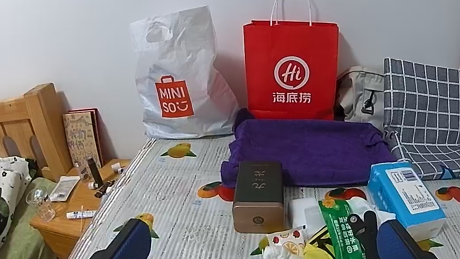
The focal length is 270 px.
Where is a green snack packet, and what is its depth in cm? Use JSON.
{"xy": [348, 254], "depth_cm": 35.7}
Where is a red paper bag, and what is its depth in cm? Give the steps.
Position in the image: (290, 59)
Opposite edges: (244, 49), (338, 50)
Size in the image = sqrt((338 - 244)**2 + (50 - 49)**2) = 94 px
Actual size ~ 22.6 cm
Distance = focal length * actual size / size in the image = 270 * 22.6 / 94 = 64.9 cm
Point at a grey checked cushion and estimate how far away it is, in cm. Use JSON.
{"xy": [424, 105], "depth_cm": 61.1}
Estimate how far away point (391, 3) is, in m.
0.650
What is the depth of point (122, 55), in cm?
74.0
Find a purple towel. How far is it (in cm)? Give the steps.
Position in the image: (317, 152)
Opposite edges: (229, 148), (387, 148)
Size in the image = 387 - 229 = 158 px
Actual size ~ 36.2 cm
Distance = focal length * actual size / size in the image = 270 * 36.2 / 158 = 61.9 cm
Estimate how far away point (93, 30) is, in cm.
69.4
